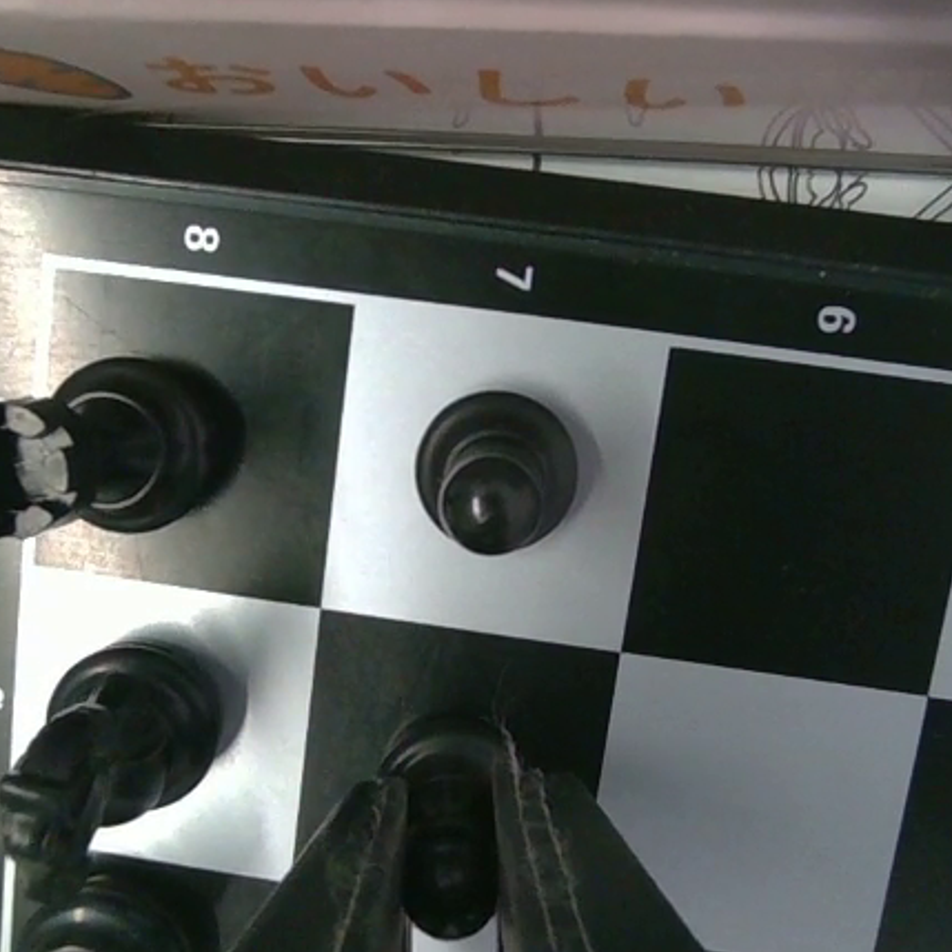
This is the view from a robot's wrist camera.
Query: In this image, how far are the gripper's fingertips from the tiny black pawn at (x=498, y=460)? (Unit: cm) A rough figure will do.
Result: Around 4 cm
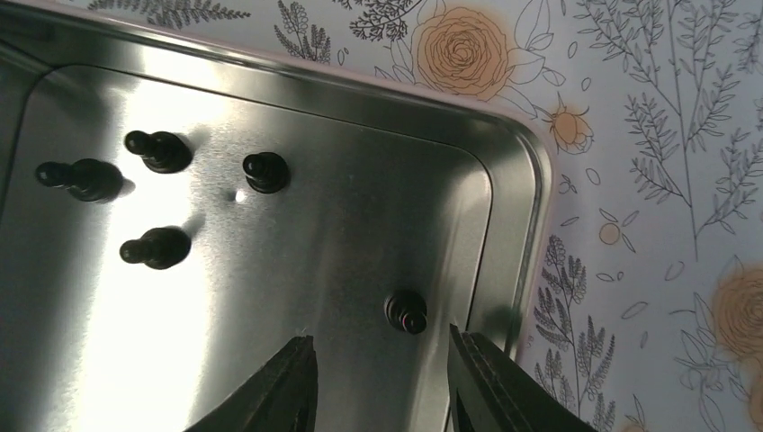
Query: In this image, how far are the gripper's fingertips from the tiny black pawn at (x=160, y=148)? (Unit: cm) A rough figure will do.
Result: Around 11 cm
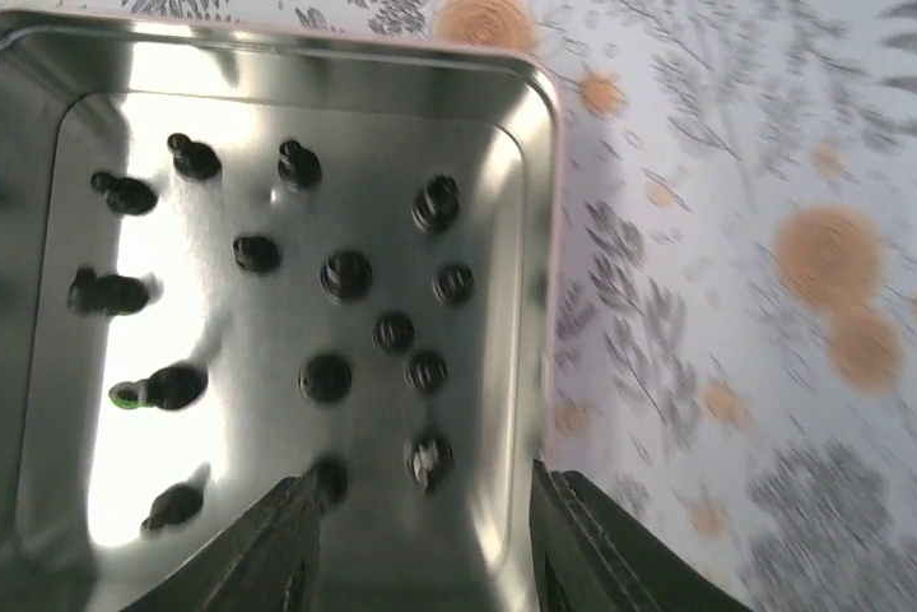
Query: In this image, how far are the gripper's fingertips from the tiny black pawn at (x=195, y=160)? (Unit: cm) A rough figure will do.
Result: Around 16 cm
